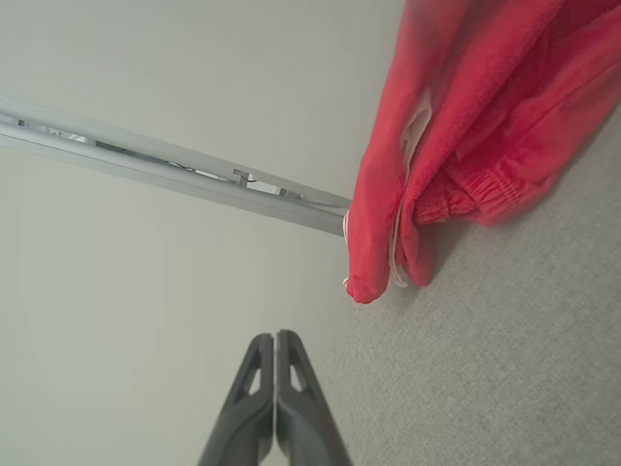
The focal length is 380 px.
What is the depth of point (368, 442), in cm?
28.3
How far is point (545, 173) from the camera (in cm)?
16.9
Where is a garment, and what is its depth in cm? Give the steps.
Location: (474, 140)
Edge pixels: (392, 61), (558, 176)
Size in the image = √((558 − 392)² + (176 − 61)²) = 202 px
Actual size ≈ 9.3 cm
Distance from the camera = focal length × actual size / size in the image = 380 × 9.3 / 202 = 17.5 cm
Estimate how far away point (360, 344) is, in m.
0.330
